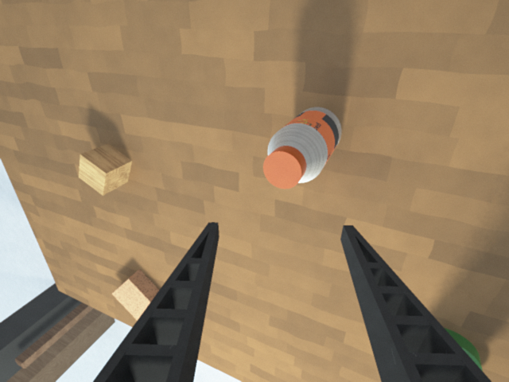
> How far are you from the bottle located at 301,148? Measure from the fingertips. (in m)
0.093 m.
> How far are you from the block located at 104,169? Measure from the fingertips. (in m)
0.341 m.
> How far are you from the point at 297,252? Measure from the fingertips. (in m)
0.245 m.
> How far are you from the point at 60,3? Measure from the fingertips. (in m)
0.417 m.
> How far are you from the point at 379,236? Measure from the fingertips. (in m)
0.216 m.
